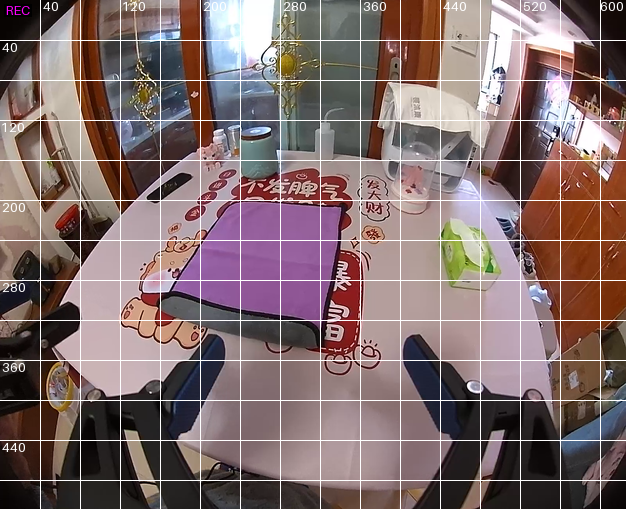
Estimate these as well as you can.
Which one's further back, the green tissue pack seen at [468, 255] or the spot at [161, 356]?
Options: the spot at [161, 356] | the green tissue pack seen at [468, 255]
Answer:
the green tissue pack seen at [468, 255]
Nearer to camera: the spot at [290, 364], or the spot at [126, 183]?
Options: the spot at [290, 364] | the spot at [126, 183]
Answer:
the spot at [290, 364]
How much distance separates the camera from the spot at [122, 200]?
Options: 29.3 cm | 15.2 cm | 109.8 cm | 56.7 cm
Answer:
109.8 cm
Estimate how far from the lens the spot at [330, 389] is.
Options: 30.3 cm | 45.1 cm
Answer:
30.3 cm
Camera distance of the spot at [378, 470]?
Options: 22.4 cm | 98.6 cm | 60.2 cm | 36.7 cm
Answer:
22.4 cm
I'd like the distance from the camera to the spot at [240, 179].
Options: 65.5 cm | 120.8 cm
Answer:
65.5 cm
